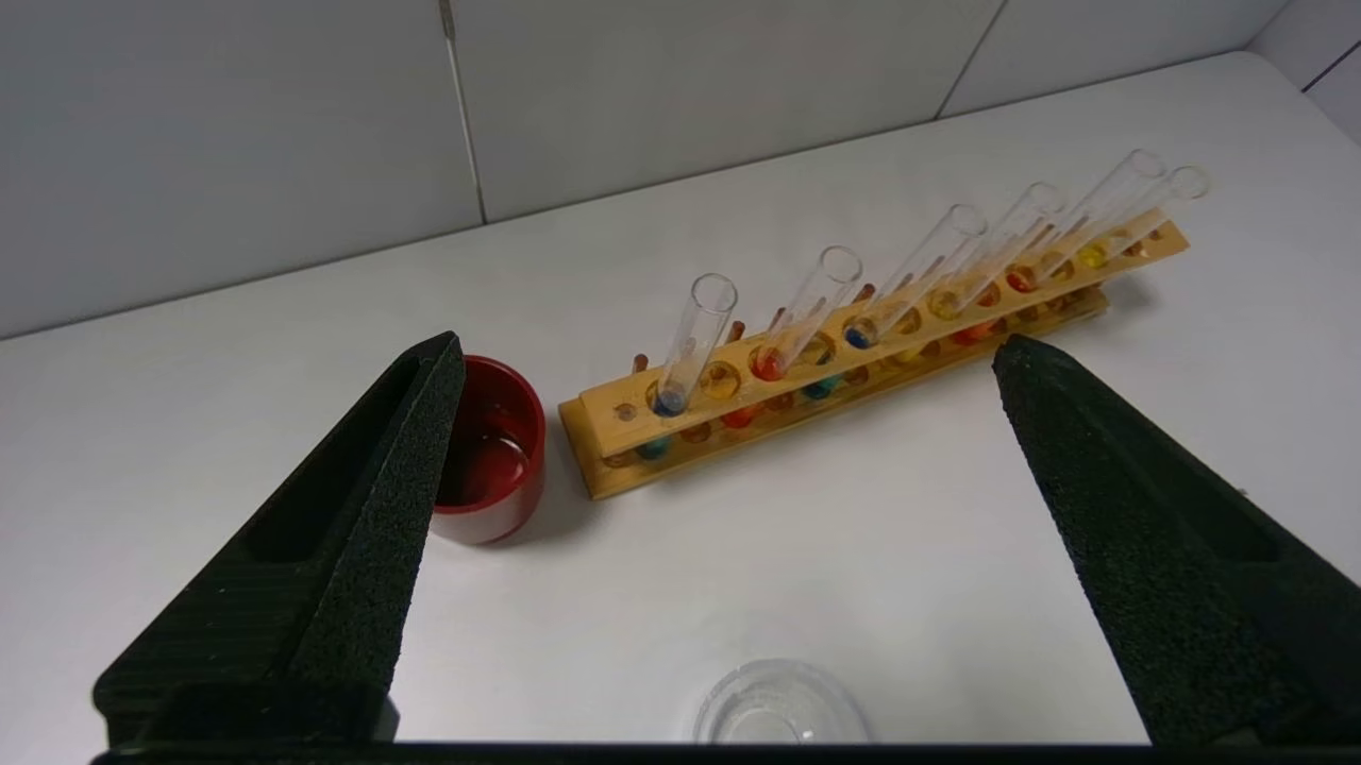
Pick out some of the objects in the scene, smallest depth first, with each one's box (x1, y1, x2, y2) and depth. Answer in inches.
1. glass test tube: [752, 245, 862, 380], 11.2 in
2. wooden test tube rack: [558, 221, 1188, 499], 13.4 in
3. clear glass container: [693, 659, 870, 745], 14.7 in
4. red cup: [431, 355, 547, 544], 16.1 in

